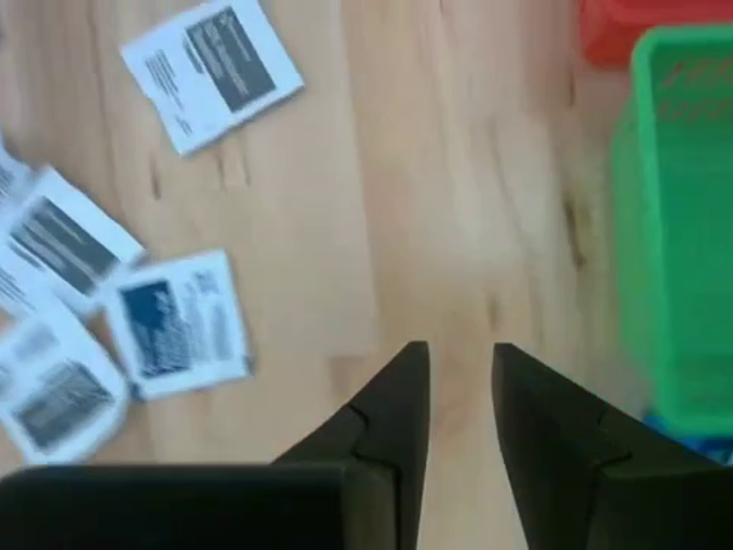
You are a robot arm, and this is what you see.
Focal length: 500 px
[request] Estimate how far from the lens pixel (54, 353) is. Use cm. Number only.
[reply] 20.5
[request] What distance separates pixel (54, 353) from pixel (125, 228) in cm? Number only.
[reply] 5.6
[request] Camera-wise, pixel (652, 112) or pixel (610, 57), which is closer?
[reply] pixel (652, 112)
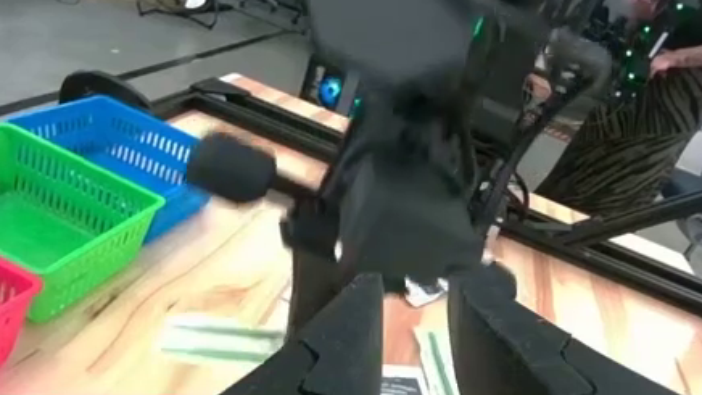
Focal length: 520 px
[request] Estimate how far from the lens pixel (219, 366) is. Use cm. Number only.
[reply] 34.4
[request] What distance separates pixel (582, 349) from pixel (219, 366) in cm? Number only.
[reply] 31.2
[request] Camera-wise, pixel (144, 357) or pixel (548, 203), which is closer?
[reply] pixel (144, 357)
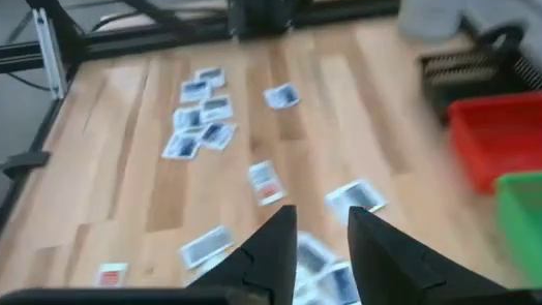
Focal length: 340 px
[request] Estimate how far from the lens pixel (77, 109) is. Use cm. Number only.
[reply] 58.6
[request] What distance separates pixel (77, 109) from pixel (342, 43) in cm? Number only.
[reply] 47.7
[request] Camera-wise, pixel (342, 43) or pixel (373, 188), which is closer?
[reply] pixel (373, 188)
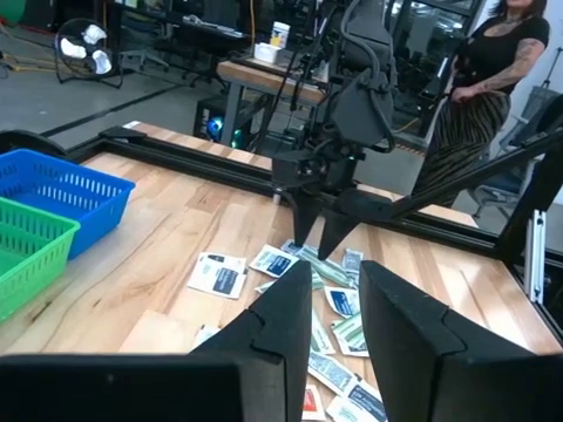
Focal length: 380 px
[request] Estimate how far from the lens pixel (449, 290) is. Use cm. Number only.
[reply] 52.4
[request] What distance separates pixel (216, 397) from pixel (243, 41) in cm? Number only.
[reply] 416.5
[request] Camera-wise, pixel (343, 39) or pixel (41, 76), which is closer?
[reply] pixel (343, 39)
